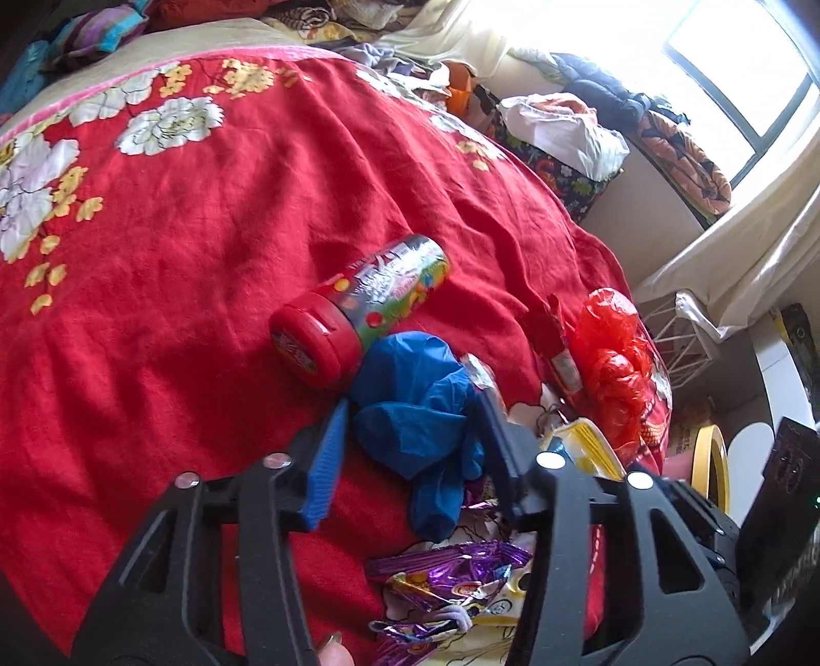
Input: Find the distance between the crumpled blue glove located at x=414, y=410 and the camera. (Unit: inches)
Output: 4.2 in
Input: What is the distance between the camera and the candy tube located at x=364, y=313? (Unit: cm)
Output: 11.4 cm
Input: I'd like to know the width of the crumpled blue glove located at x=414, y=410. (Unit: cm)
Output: 4.0 cm
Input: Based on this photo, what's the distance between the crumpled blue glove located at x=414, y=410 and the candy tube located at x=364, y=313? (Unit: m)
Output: 0.039 m
